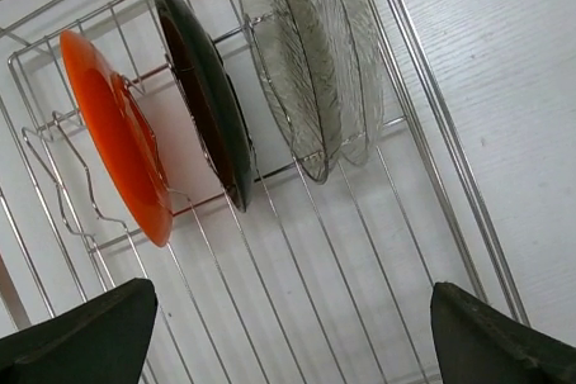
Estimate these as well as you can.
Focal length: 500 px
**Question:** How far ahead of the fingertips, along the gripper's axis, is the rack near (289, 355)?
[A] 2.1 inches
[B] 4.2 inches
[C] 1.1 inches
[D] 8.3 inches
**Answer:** B

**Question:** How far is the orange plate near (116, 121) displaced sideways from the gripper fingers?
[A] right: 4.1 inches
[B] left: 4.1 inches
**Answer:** B

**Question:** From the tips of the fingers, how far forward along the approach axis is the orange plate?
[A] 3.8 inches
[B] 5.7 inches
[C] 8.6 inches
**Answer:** B

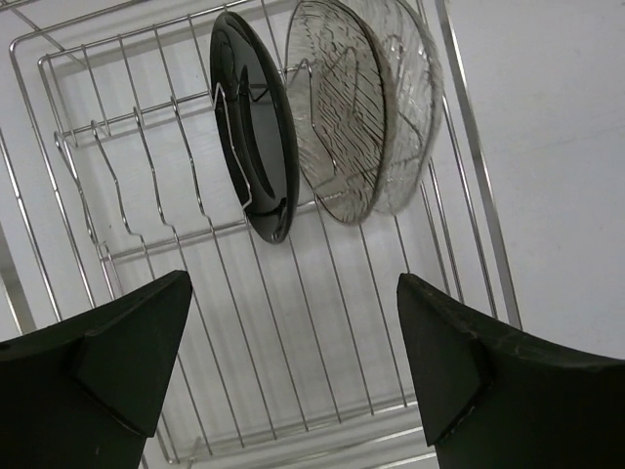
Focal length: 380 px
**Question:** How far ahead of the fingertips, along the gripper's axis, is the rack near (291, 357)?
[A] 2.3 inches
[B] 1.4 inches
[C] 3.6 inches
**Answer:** A

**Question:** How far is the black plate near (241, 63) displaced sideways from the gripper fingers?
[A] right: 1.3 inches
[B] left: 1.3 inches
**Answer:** B

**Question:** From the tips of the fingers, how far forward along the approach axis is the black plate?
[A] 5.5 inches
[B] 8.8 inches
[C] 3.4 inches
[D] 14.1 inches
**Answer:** A

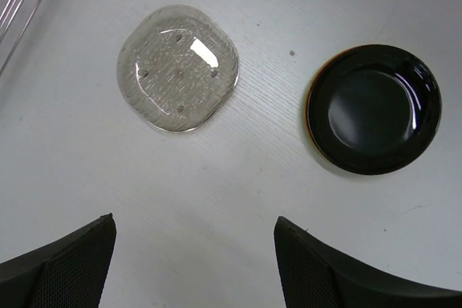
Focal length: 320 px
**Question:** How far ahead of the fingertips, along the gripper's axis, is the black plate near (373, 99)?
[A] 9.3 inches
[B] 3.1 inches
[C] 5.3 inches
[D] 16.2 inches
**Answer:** A

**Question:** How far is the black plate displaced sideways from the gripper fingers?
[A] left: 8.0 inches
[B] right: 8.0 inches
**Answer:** B

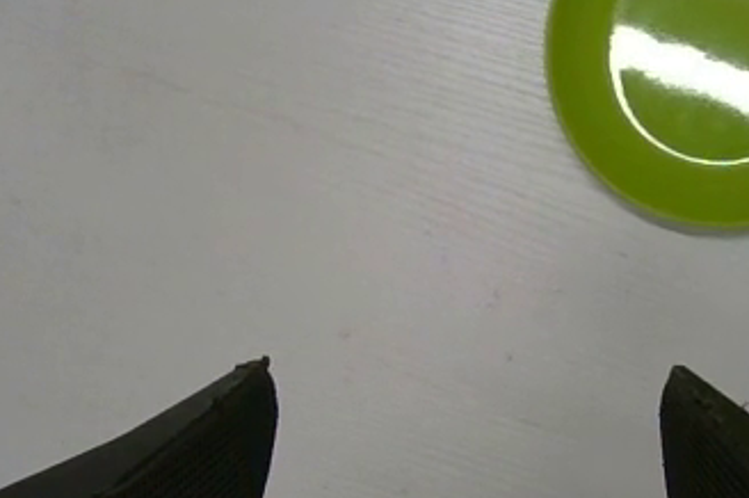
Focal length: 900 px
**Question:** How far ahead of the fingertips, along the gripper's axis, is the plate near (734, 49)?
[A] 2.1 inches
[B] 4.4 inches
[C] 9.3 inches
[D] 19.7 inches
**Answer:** C

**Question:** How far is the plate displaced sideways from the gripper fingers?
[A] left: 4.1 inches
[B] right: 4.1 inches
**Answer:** B

